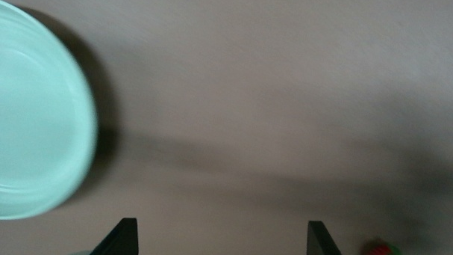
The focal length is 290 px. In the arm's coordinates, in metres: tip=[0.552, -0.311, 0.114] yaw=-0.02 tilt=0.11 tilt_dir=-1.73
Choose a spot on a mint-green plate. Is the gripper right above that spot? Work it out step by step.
Mint-green plate: pixel (48, 131)
Spot straight below the gripper: (232, 168)
Gap right in the image ≈ -0.171 m
Gap up in the image ≈ 0.041 m
Image right, in the arm's axes = (cos(yaw), sin(yaw)) = (cos(-0.02), sin(-0.02)) = (1.000, -0.020)
Image up, in the arm's axes = (-sin(yaw), cos(yaw)) = (0.020, 1.000)
Move = gap right × image right + gap up × image up = -0.171 × (1.000, -0.020) + 0.041 × (0.020, 1.000) = (-0.170, 0.044) m
Target = tip + move = (0.552, -0.311) + (-0.170, 0.044) = (0.382, -0.267) m
Length of the move = √((-0.170)² + 0.044²) = 0.176 m
Lined up (within 0.02 m)? 0.176 ≥ 0.02, so no
